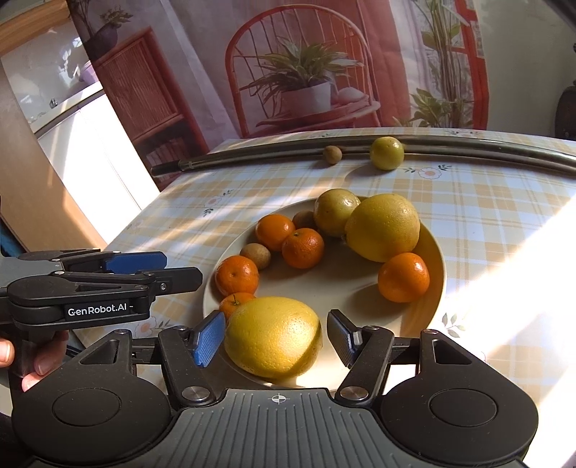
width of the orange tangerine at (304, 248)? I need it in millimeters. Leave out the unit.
37
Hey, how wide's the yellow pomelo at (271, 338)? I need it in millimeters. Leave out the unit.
48
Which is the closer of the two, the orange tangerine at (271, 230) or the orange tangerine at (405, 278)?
orange tangerine at (405, 278)
